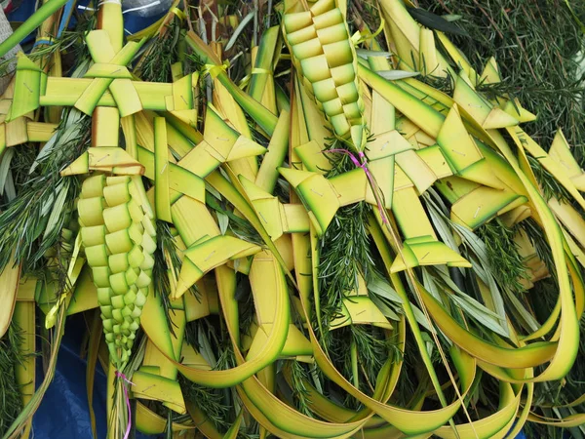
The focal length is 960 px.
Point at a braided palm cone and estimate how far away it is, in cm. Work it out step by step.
Pixel: (117, 255)
Edge pixels: (111, 177), (125, 364)
Size in the image = √((125 − 111)² + (364 − 177)²) = 188 px
True size ≈ 15.5 cm
Depth = focal length × true size ÷ size in the image = 960 × 15.5 ÷ 188 = 79.1 cm
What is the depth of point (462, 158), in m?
0.90
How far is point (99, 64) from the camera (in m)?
0.86
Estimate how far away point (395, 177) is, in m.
0.89
